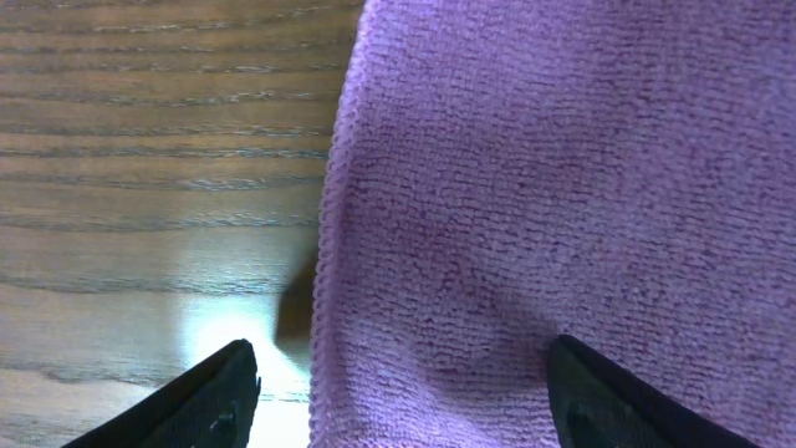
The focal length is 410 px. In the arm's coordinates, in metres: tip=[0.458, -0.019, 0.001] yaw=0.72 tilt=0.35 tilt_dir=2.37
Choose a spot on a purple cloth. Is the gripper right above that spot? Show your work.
Purple cloth: at (560, 194)
Going straight down, the gripper lands at: (393, 370)
Error right in the image ≈ 0.036 m
Error up in the image ≈ 0.041 m
Image right, in the arm's axes = (cos(yaw), sin(yaw)) = (cos(0.72), sin(0.72)) = (0.752, 0.659)
Image up, in the arm's axes = (-sin(yaw), cos(yaw)) = (-0.659, 0.752)
Move = error right * image right + error up * image up = 0.036 * (0.752, 0.659) + 0.041 * (-0.659, 0.752) = (0.000, 0.055) m
Goal = tip + move = (0.458, -0.019) + (0.000, 0.055) = (0.458, 0.036) m
Distance to move = sqrt(0.000^2 + 0.055^2) = 0.055 m
Lined up (within 0.02 m)? 0.055 >= 0.02, so no
